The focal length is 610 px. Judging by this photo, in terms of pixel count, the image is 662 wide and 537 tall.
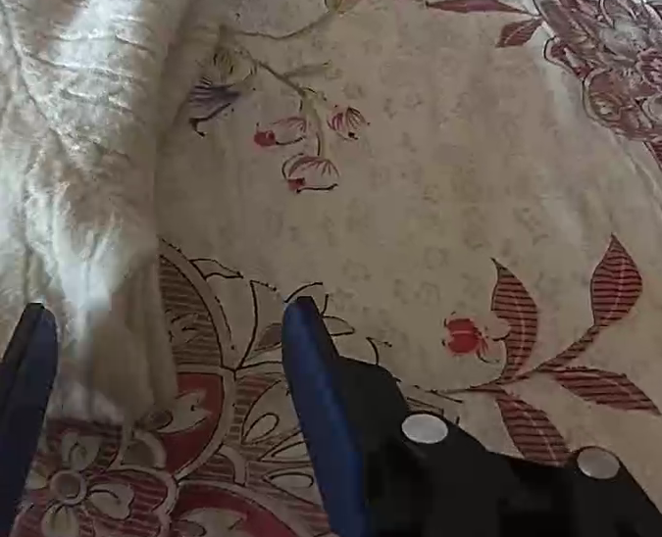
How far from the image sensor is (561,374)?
0.559 ft

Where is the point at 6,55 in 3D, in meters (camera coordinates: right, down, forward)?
(-0.092, -0.060, 0.147)

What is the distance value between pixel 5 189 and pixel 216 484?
0.297 ft

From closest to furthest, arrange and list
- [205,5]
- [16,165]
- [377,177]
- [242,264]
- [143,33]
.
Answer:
[16,165] < [143,33] < [242,264] < [377,177] < [205,5]

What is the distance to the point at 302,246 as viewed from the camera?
0.182 m

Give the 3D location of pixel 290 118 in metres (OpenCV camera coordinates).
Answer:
(-0.013, -0.052, 0.207)

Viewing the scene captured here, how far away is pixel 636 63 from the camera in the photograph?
0.820 feet

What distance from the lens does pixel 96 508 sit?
137 mm

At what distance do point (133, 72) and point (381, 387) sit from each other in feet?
0.340

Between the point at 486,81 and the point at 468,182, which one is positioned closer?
the point at 468,182

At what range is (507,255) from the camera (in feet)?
0.620

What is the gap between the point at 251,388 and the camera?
159 millimetres

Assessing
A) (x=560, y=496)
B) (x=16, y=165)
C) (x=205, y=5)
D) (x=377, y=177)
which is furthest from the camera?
(x=205, y=5)

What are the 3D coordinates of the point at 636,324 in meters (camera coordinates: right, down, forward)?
(0.099, 0.021, 0.176)

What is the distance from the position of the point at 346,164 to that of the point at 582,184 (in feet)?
0.286

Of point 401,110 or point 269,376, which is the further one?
point 401,110

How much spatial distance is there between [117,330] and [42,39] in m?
0.095

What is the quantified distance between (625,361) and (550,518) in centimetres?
11.1

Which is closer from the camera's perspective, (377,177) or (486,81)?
(377,177)

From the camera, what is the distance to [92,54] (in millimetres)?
148

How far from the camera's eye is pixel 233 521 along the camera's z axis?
142 millimetres

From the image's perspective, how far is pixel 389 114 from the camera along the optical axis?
0.696ft
